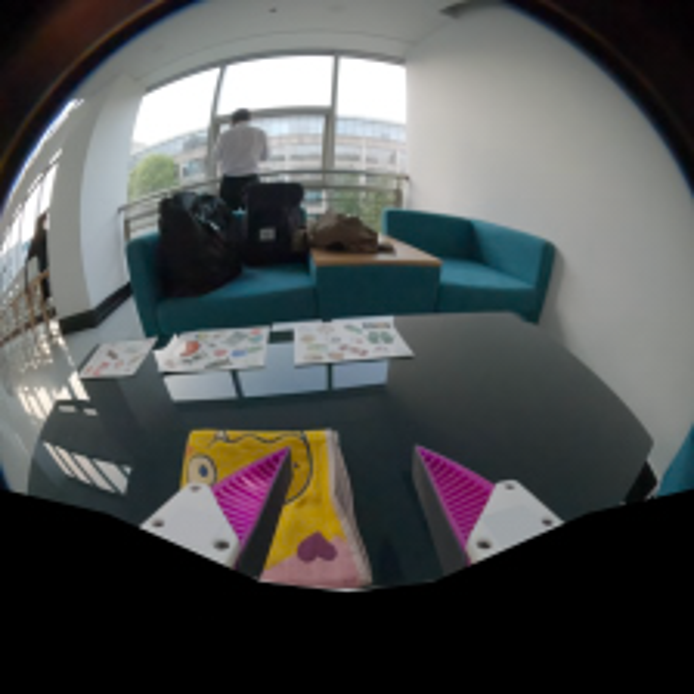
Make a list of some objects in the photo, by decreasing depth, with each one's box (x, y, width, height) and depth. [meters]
1. teal sofa: [381, 208, 174, 114]; 1.339 m
2. black bag: [245, 183, 62, 83]; 1.121 m
3. brown bag: [307, 211, 71, 43]; 0.908 m
4. teal sofa: [127, 232, 189, 112]; 0.866 m
5. black bag: [158, 192, 84, 105]; 0.779 m
6. white sticker sheet: [294, 319, 118, 47]; 0.524 m
7. white sticker sheet: [155, 325, 115, 47]; 0.482 m
8. yellow folded towel: [180, 431, 192, 158]; 0.183 m

